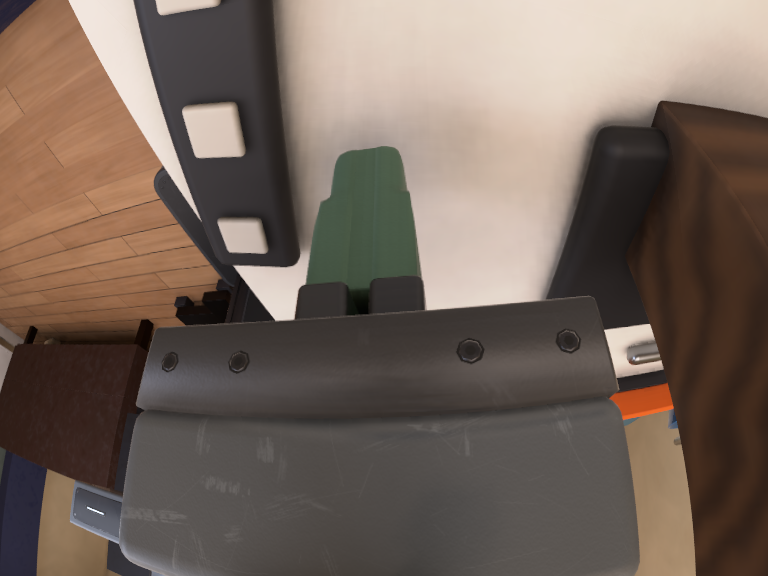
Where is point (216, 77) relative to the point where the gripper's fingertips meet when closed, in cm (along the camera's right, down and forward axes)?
(-5.0, -3.3, -2.9)

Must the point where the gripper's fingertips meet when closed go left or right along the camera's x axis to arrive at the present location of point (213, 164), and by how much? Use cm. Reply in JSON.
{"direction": "left", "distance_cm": 6.2}

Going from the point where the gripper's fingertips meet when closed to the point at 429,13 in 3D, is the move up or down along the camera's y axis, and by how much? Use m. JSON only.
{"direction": "up", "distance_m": 0.051}

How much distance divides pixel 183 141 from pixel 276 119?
3.6 centimetres

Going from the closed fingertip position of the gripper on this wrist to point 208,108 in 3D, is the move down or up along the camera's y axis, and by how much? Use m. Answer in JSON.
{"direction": "up", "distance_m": 0.025}

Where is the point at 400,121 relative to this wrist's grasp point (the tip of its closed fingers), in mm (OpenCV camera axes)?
(8, -28, 3)

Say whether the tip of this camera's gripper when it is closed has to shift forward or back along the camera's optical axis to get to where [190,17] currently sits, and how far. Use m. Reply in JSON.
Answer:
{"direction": "back", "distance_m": 0.047}

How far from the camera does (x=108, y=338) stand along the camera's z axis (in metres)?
2.13

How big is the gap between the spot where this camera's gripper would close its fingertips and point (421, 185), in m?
0.04

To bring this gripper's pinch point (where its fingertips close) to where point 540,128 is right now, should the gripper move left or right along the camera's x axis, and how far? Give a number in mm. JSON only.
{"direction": "right", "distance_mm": 63}

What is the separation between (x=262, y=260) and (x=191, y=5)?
4.78 inches

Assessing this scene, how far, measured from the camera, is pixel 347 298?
82 millimetres

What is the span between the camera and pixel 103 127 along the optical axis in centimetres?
86.8

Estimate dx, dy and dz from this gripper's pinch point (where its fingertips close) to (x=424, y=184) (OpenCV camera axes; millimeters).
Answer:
(19, -11, 29)

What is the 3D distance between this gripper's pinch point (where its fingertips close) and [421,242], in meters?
0.07

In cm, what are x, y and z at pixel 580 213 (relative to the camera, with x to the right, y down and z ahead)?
(8.7, -3.3, 15.2)

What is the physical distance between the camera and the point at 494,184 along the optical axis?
15.5 centimetres

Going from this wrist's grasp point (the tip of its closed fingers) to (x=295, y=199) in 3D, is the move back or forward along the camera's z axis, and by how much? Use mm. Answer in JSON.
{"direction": "forward", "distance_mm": 36}

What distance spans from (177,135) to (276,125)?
0.04 m

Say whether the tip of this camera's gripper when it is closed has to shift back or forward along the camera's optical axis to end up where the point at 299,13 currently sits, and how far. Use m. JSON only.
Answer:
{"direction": "back", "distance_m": 0.032}
